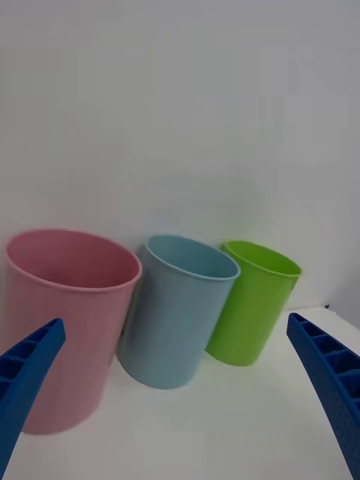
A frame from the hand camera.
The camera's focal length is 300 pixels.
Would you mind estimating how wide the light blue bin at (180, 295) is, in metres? About 0.139 metres across.
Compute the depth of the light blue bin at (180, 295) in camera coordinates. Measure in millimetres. About 432 millimetres.
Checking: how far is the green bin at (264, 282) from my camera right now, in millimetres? Close to 538 millimetres.
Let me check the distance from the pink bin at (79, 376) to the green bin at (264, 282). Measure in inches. Somewhere around 13.5 inches.
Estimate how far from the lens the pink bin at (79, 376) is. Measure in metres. Roughly 0.354 metres from the viewpoint.
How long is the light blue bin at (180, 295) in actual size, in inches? It's 10.4 inches long.
